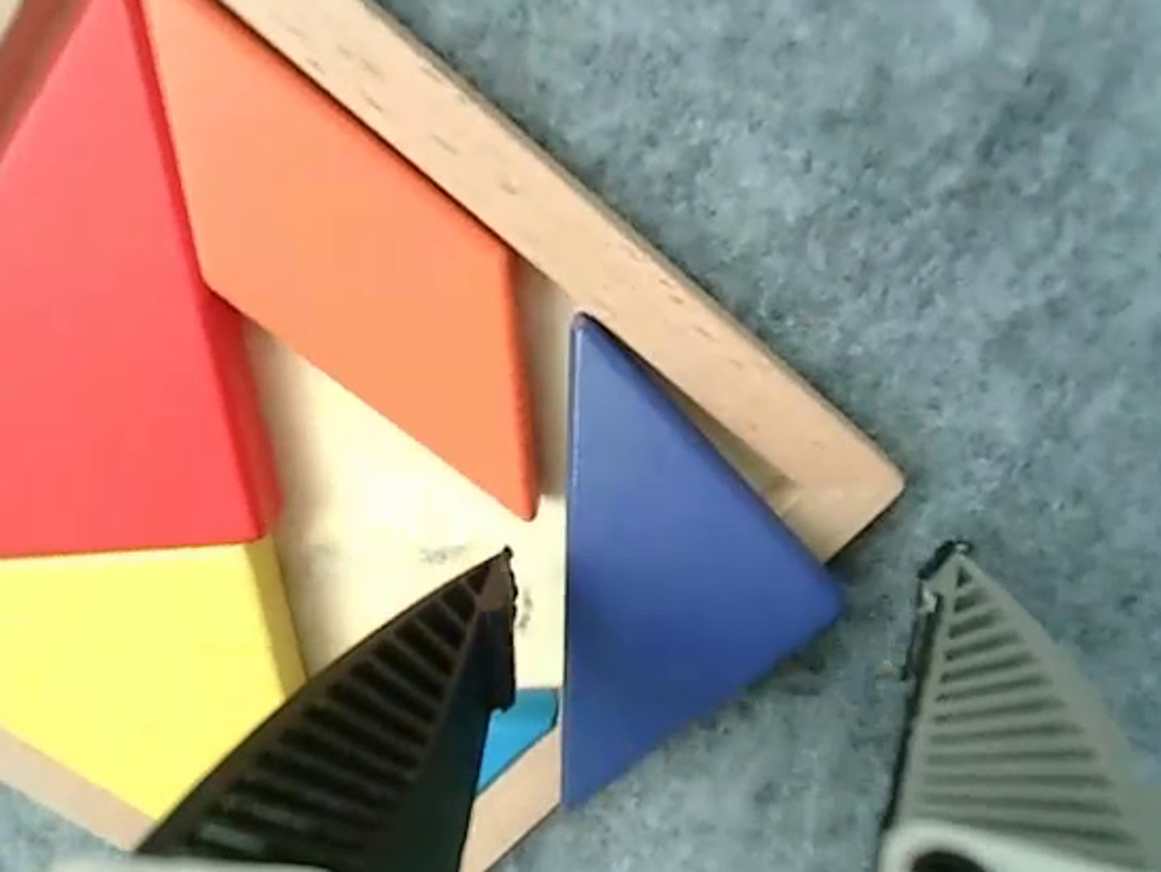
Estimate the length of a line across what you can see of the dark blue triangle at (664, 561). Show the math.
Actual size ≈ 3.1 cm
Edges: (568, 560), (821, 565)
Size in pixels = √((821 - 568)² + (565 - 560)²) = 253 px
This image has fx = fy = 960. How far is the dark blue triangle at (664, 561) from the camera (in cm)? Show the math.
Depth = focal length × actual size / size in pixels = 960 × 3.1 / 253 = 11.8 cm
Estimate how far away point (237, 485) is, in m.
0.119
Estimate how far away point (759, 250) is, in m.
0.114
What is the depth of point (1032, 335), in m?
0.117
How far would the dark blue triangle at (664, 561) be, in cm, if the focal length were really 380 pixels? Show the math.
Depth = focal length × actual size / size in pixels = 380 × 3.1 / 253 = 4.7 cm
